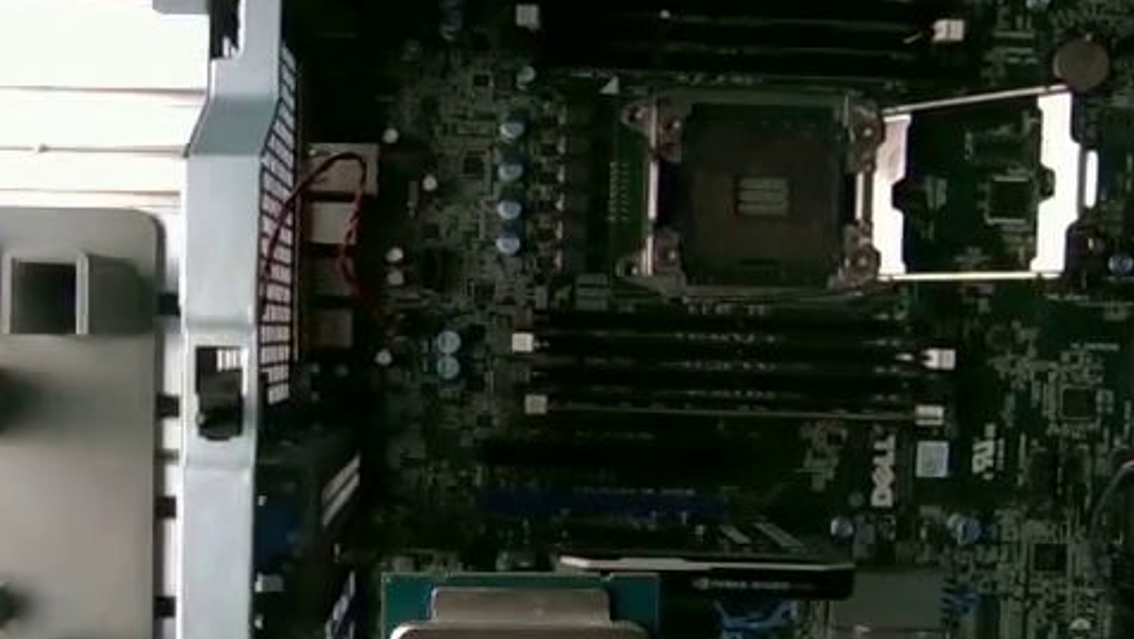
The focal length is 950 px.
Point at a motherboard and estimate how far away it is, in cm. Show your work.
Location: (770, 246)
Endpoints: (358, 339), (1124, 378)
Span in pixels = sqrt((1124 - 358)^2 + (378 - 339)^2) = 767 px
True span: about 28.5 cm
Distance = focal length * true span / span in pixels = 950 * 28.5 / 767 = 35.3 cm
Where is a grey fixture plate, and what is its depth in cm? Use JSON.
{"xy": [39, 513], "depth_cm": 36.5}
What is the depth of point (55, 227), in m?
0.362
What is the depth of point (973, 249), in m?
0.347
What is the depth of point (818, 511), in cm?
35.1
